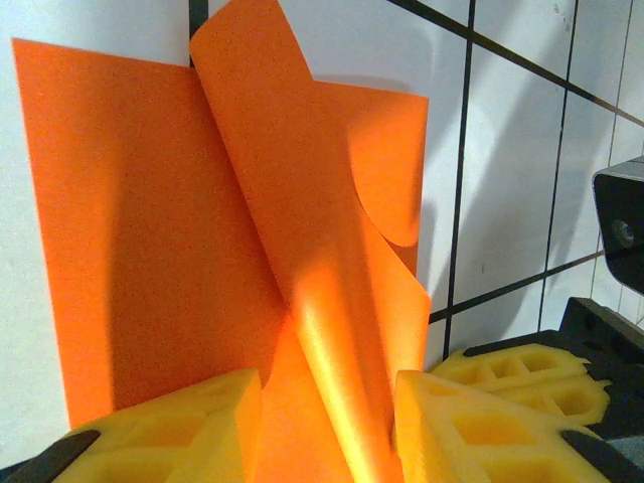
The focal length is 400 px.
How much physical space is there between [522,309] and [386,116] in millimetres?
144

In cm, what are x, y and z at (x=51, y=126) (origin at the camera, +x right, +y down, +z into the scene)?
(-4.2, -1.9, 6.2)

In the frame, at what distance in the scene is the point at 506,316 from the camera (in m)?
0.191

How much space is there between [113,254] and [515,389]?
122mm

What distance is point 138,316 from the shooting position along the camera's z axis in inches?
2.96

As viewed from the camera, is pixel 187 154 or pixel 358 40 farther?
pixel 358 40

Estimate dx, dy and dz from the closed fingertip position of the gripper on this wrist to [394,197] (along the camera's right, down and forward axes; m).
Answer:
(0.021, -0.048, 0.024)

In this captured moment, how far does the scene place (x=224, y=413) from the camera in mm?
70

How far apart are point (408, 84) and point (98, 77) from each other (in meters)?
0.085

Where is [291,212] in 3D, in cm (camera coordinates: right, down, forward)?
(-0.6, -0.7, 8.5)

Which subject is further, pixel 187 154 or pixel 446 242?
pixel 446 242

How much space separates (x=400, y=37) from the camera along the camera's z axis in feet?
0.373

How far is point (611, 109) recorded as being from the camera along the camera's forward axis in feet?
0.855

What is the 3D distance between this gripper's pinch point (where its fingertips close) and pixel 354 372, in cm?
0.9

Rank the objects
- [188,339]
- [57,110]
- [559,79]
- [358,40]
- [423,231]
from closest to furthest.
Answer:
[57,110] < [188,339] < [358,40] < [423,231] < [559,79]

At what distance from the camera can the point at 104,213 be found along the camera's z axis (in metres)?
0.069

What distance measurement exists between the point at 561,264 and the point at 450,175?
141mm

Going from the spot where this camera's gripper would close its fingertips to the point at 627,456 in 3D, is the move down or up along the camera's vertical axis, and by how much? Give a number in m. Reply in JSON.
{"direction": "down", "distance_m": 0.020}

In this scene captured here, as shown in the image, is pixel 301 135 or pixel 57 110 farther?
pixel 301 135

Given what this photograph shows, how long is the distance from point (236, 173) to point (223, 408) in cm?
4.5

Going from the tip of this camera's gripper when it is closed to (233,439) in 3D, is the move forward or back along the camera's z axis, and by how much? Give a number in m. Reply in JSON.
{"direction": "back", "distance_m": 0.025}

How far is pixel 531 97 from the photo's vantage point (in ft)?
0.578

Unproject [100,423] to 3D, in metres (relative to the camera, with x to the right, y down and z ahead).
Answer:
(-0.037, 0.030, 0.067)

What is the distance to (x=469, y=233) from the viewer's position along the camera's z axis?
0.156 meters

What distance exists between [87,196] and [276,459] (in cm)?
7.9

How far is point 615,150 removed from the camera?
0.280 meters

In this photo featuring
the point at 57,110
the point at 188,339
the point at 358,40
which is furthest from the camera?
the point at 358,40
